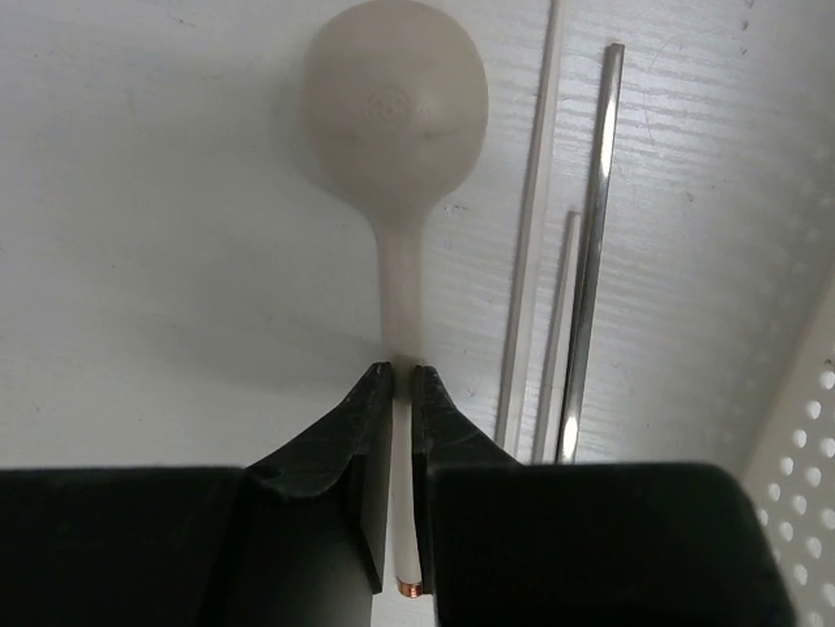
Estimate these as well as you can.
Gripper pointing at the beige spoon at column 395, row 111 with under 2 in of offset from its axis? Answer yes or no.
no

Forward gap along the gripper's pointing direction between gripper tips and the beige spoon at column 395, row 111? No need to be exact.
around 1 in

